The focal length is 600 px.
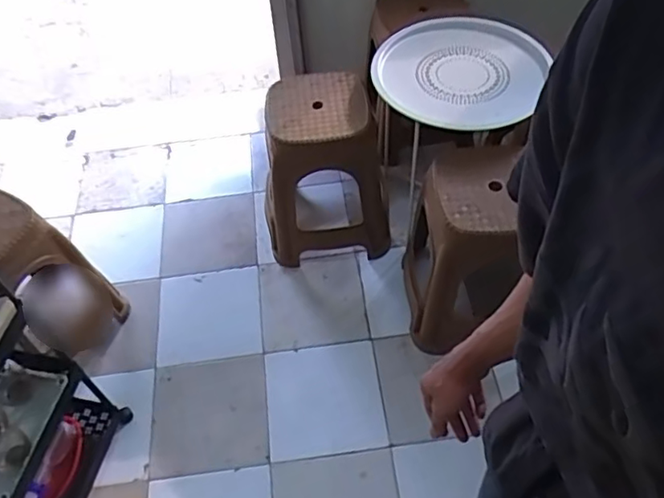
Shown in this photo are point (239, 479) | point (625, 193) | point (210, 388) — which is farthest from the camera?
point (210, 388)

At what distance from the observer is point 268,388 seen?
1579 millimetres

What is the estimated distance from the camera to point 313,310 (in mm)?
1718

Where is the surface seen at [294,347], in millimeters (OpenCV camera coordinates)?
(-105, 272, 1650)

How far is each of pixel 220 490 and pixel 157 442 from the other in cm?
20.5

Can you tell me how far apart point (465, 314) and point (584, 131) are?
1.33 m

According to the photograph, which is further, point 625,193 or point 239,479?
point 239,479

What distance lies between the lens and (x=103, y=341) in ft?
5.49

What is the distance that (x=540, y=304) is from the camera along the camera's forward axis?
34.6 cm

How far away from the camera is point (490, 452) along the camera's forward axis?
1.915 ft

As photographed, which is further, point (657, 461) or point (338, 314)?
point (338, 314)

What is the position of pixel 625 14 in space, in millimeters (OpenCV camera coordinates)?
(128, -102, 260)

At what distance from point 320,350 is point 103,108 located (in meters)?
1.33

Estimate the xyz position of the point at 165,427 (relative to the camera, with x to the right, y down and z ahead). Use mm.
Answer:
(-421, 453, 1510)

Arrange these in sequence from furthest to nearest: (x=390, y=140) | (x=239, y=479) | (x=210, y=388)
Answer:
1. (x=390, y=140)
2. (x=210, y=388)
3. (x=239, y=479)

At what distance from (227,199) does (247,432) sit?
79.8 centimetres

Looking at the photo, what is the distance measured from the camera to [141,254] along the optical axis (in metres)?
2.02

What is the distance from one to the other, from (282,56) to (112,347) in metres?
1.09

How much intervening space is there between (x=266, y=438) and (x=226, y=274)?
0.53 meters

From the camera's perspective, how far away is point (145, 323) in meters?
1.75

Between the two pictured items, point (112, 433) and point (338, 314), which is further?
point (338, 314)

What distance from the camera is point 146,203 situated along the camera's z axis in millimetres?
1989

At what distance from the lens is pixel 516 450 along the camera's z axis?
52.8cm
